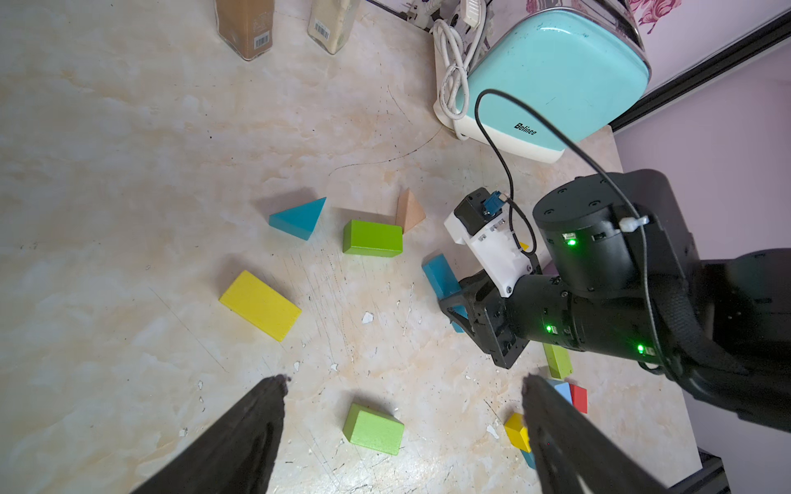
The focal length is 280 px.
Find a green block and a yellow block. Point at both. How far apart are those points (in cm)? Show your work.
Green block: pixel (372, 429), depth ≈ 24.9 cm
Yellow block: pixel (248, 297), depth ≈ 22.8 cm
Offset across the image ≈ 15.4 cm
Depth offset = 24.9 - 22.8 = 2.1 cm
Straight-line distance = sqrt(offset across the image^2 + depth offset^2) = sqrt(15.4^2 + 2.1^2) = 15.5 cm
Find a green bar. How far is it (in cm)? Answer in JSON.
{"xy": [558, 361], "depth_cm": 39.4}
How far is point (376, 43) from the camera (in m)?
0.407
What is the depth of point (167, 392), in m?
0.213
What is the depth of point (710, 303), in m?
0.165
